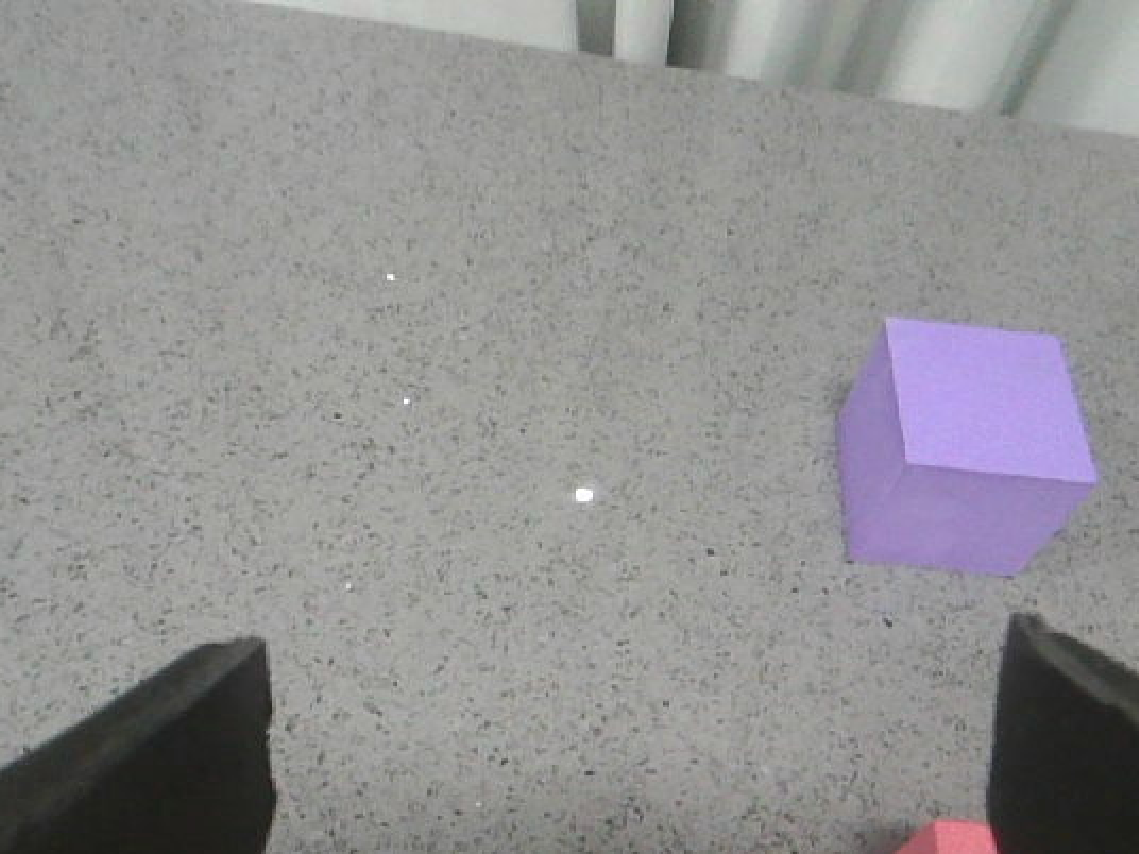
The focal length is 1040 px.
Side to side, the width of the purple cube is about 3.5 in.
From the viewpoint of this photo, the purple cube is 12.8 in away.
